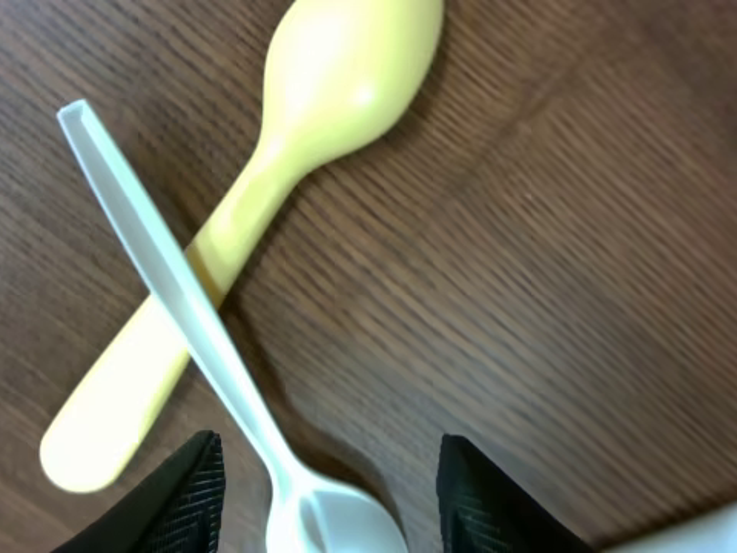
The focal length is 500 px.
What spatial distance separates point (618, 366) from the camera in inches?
5.68

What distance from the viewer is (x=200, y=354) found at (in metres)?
0.116

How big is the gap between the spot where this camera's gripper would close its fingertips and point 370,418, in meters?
0.045

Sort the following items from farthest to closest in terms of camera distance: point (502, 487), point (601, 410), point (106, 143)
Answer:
1. point (601, 410)
2. point (106, 143)
3. point (502, 487)

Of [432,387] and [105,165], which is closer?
[105,165]

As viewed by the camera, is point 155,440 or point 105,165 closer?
point 105,165

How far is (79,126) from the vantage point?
0.101 meters

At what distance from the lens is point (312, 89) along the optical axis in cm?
11.0

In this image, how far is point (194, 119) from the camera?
117mm

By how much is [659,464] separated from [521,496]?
10.8 centimetres

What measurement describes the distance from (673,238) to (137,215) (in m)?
0.136

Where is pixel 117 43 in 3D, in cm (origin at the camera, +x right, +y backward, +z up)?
(-5.9, -11.2, 5.5)

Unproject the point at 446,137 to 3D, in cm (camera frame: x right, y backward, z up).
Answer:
(1.9, -12.6, 3.5)

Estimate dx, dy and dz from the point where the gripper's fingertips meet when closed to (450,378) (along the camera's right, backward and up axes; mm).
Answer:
(30, -44, 6)

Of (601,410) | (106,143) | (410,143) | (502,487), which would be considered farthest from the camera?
(601,410)

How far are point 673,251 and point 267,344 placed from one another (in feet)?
0.365

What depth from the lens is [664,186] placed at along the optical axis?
13.5 centimetres

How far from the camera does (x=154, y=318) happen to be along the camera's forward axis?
0.120 meters

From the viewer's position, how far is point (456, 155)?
0.416 ft

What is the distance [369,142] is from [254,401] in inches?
2.70

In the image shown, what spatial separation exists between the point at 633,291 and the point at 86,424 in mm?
149

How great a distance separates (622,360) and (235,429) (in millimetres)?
109

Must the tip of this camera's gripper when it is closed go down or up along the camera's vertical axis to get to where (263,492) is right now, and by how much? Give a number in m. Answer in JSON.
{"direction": "down", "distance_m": 0.027}

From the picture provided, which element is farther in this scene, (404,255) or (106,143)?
(404,255)

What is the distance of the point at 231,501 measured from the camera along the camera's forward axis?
139mm

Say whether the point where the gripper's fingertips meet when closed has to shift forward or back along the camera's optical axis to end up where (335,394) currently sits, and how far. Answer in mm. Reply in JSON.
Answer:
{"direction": "forward", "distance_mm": 41}

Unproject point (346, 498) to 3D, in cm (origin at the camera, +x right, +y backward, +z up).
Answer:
(-0.6, -13.3, -6.0)
